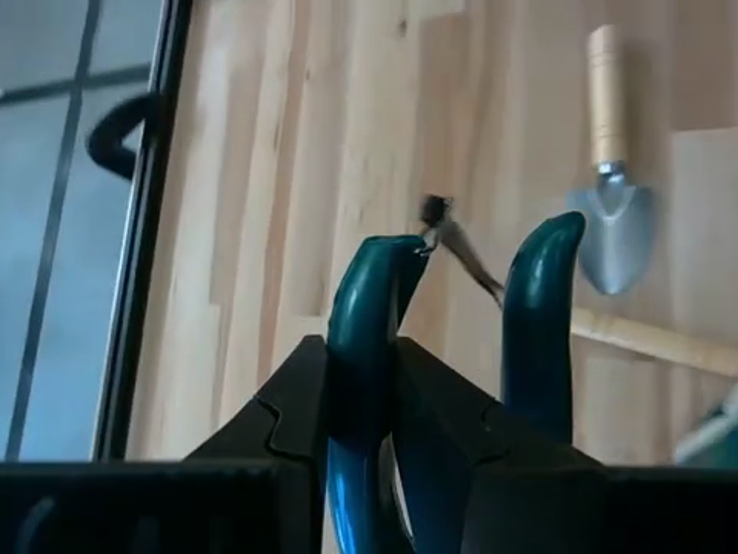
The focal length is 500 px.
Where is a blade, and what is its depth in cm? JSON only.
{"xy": [617, 206], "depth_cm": 31.1}
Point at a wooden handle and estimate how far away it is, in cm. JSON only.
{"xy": [668, 345], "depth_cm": 28.2}
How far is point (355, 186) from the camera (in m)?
0.399
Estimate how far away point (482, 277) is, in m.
0.344
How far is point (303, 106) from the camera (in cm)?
43.6
